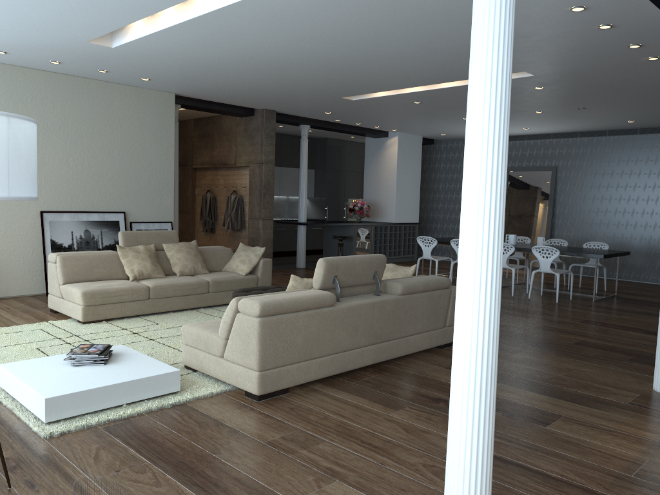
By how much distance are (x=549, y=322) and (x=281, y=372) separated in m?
4.22

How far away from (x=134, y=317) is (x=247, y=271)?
63.7 inches

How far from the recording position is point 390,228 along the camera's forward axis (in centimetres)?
1328

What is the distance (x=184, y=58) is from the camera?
6689mm

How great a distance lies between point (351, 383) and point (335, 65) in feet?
13.0

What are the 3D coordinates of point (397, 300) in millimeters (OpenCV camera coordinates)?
(589, 460, 4948)

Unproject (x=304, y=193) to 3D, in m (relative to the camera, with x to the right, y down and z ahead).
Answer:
(-0.52, -1.09, 11.62)

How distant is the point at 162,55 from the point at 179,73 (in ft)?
3.21

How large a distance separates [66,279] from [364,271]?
3.54m

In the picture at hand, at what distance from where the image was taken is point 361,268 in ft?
15.9

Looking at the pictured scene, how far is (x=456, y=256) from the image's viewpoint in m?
14.1

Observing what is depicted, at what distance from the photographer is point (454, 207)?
46.2 feet

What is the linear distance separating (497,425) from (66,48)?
5.91m

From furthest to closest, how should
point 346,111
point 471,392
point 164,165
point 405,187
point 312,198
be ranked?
1. point 312,198
2. point 405,187
3. point 346,111
4. point 164,165
5. point 471,392

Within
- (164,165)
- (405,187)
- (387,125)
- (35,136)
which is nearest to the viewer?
(35,136)

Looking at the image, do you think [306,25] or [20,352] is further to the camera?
[306,25]

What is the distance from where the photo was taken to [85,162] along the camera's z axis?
317 inches

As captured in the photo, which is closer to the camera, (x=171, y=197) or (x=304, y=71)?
(x=304, y=71)

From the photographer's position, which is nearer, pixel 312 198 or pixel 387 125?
pixel 387 125

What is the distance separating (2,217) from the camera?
24.1 feet

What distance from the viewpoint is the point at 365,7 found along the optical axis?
4.71 metres

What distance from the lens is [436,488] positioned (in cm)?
282

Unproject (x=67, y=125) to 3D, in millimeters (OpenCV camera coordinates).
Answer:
(-3592, -1674, 7836)
